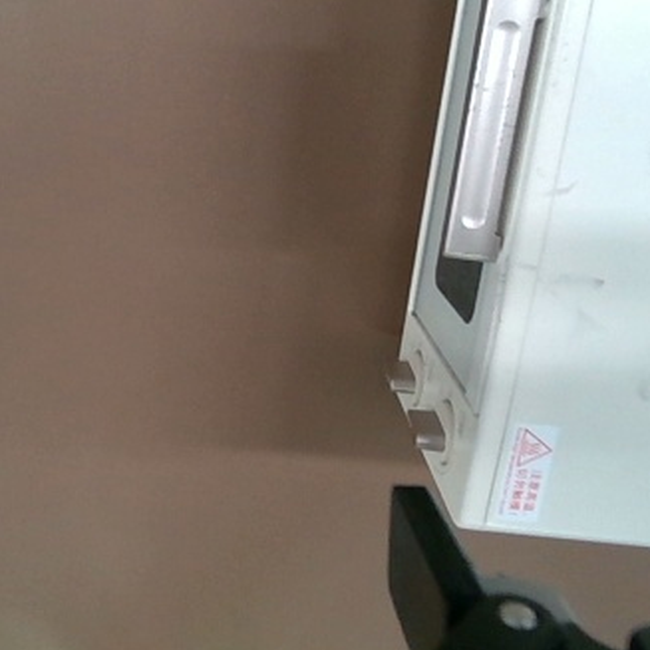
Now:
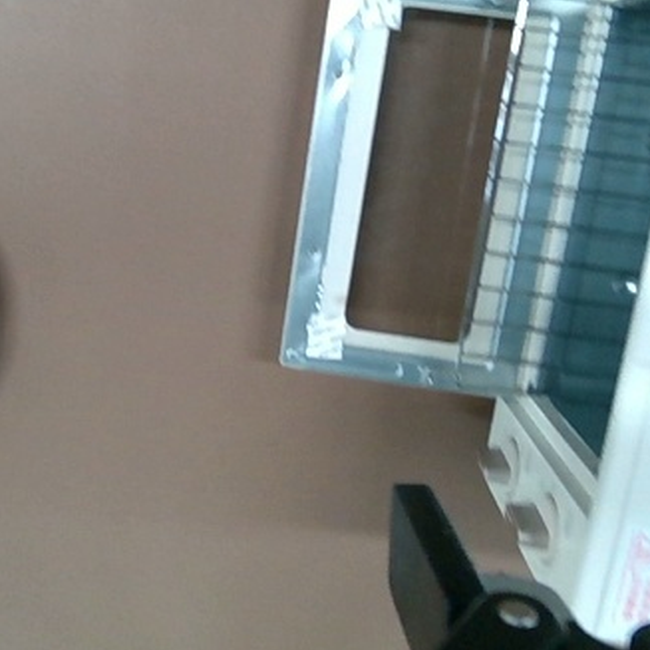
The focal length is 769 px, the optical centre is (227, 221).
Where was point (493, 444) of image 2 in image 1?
[403, 357]
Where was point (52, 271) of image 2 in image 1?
out of view
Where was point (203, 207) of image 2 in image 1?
[111, 133]
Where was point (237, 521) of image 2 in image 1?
[159, 445]
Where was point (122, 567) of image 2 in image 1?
[48, 495]
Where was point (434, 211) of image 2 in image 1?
[343, 131]
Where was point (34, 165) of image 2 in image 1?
out of view
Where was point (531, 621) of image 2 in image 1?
on the gripper
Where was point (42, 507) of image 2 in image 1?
out of view
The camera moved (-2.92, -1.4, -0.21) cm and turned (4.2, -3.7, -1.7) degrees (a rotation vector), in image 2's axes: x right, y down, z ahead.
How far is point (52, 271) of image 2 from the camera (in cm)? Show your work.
In image 1: out of view, so can't triangulate
Depth: about 58.0 cm
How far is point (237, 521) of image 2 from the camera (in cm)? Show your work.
In image 1: (159, 445)
Lens distortion: small
Without the rotation = (159, 445) rotated by (-4.2, 3.7, 1.7) degrees = (200, 505)
Disparity in x = 200 - 237 = -37 px
Pixels from centre = 200 - 227 = -27 px
Depth = (focal length * move right - pixels from centre * move ahead) / disparity = (769 * (-2.92) - (-27) * (-0.21)) / (-37) = (-2245.48 - 5.67) / (-37) = -2251.15 / (-37) = 60.8 cm
